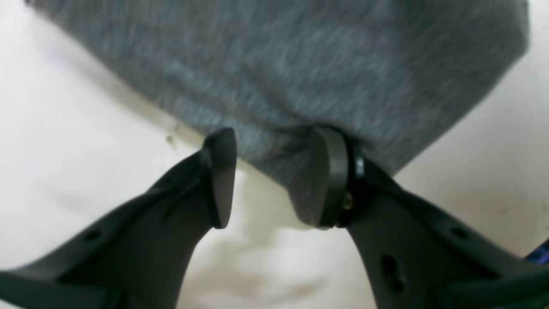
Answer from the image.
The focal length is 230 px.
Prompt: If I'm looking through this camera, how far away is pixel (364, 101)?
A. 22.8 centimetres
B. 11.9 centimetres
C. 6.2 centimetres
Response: B. 11.9 centimetres

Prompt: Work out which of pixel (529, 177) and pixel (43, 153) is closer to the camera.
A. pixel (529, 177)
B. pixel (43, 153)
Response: A. pixel (529, 177)

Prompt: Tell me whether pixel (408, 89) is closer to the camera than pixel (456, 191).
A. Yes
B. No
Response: A. Yes

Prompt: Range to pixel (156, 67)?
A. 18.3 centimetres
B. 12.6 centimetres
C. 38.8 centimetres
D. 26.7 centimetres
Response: B. 12.6 centimetres

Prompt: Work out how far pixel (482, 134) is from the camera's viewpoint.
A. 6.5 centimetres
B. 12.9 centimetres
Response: B. 12.9 centimetres

